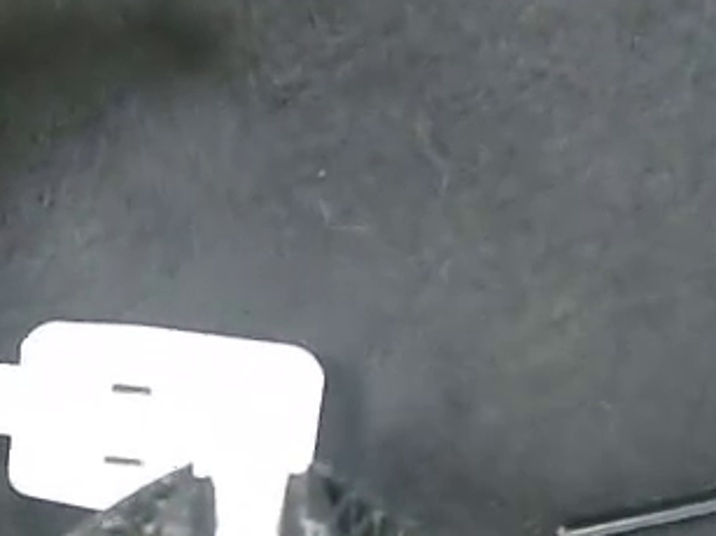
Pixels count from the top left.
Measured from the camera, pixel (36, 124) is 184 mm away.
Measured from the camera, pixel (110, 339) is 180 mm away.
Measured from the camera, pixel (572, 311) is 198 mm away.
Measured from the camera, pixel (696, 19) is 199 mm away.
